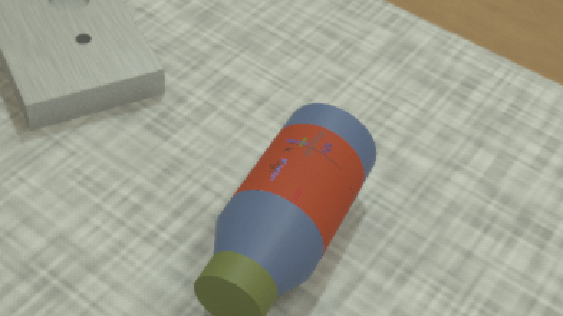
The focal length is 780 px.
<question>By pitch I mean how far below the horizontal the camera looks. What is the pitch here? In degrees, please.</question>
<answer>47</answer>
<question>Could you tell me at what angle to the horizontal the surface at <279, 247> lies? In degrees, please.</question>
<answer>39</answer>
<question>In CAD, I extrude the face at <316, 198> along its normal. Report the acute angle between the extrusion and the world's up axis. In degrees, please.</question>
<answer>34</answer>
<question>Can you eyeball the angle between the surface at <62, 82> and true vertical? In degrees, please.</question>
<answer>90</answer>
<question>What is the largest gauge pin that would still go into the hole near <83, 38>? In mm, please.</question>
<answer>8</answer>
